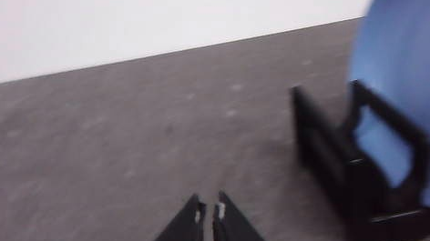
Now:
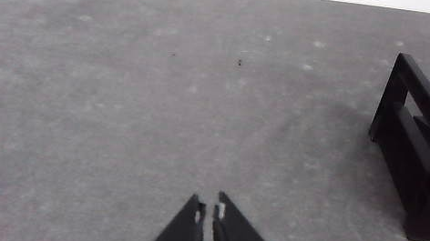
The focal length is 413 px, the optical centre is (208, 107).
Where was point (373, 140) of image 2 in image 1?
[302, 166]
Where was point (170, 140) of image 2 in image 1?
[119, 234]
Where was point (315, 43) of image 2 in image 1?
[233, 86]
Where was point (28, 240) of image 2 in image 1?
out of view
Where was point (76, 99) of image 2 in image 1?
[19, 224]
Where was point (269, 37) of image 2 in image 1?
[190, 95]
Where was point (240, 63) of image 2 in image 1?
[169, 130]
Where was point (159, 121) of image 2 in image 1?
[105, 218]
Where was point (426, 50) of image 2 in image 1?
[331, 61]
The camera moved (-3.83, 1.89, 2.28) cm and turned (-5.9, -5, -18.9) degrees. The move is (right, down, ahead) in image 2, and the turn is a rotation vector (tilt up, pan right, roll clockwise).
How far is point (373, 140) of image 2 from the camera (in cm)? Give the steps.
In image 1: (302, 166)
Lens distortion: small
With the camera's turn undone = (302, 166) rotated by (5.9, 5, 18.9) degrees = (321, 158)
Parallax in x = 321 - 373 = -52 px
Pixels from centre = 321 - 208 = 113 px
Depth = (focal length * move right - pixels from centre * move ahead) / parallax = (413 * (-3.83) - 113 * 2.28) / (-52) = (-1581.79 - 257.64) / (-52) = -1839.43 / (-52) = 35.4 cm
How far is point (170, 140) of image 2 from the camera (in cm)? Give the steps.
In image 1: (119, 234)
Lens distortion: small
With the camera's turn undone = (119, 234) rotated by (5.9, 5, 18.9) degrees = (129, 159)
Parallax in x = 129 - 170 = -41 px
Pixels from centre = 129 - 208 = -79 px
Depth = (focal length * move right - pixels from centre * move ahead) / parallax = (413 * (-3.83) - (-79) * 2.28) / (-41) = (-1581.79 - (-180.12)) / (-41) = -1401.67 / (-41) = 34.2 cm
